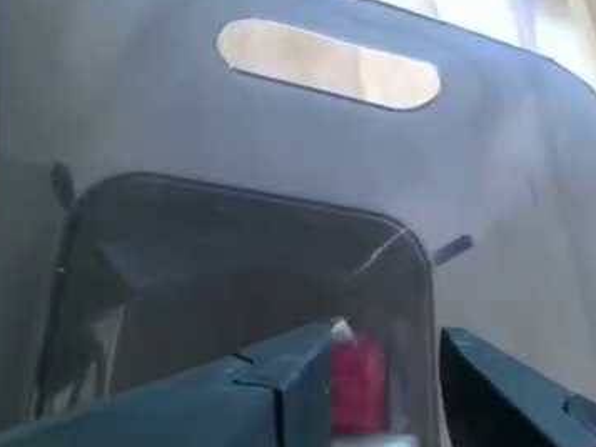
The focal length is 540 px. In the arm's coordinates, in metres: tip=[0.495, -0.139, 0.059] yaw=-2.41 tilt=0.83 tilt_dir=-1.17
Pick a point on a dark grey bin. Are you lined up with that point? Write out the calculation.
Dark grey bin: at (296, 204)
Going straight down, the gripper lands at: (304, 394)
Offset right in the picture ≈ -0.006 m
Offset up in the picture ≈ 0.063 m
Picture right, in the arm's axes = (cos(yaw), sin(yaw)) = (cos(-2.41), sin(-2.41)) = (-0.744, -0.668)
Picture up, in the arm's axes = (-sin(yaw), cos(yaw)) = (0.668, -0.744)
Move = offset right × picture right + offset up × picture up = -0.006 × (-0.744, -0.668) + 0.063 × (0.668, -0.744) = (0.047, -0.043) m
Target = tip + move = (0.495, -0.139) + (0.047, -0.043) = (0.542, -0.182) m
Distance to move = √(0.047² + (-0.043)²) = 0.064 m
Lined up (within 0.02 m)? 0.064 ≥ 0.02, so no
